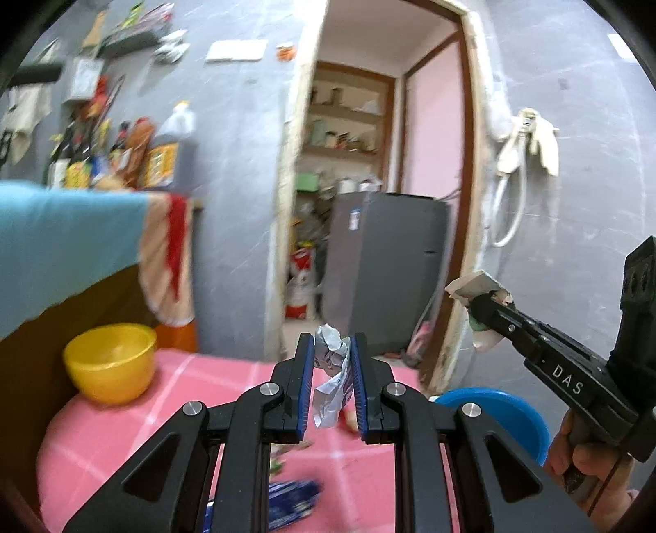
Let me know the depth of the crumpled silvery wrapper located at <335, 379>. Use cm.
Depth: 11.6 centimeters.
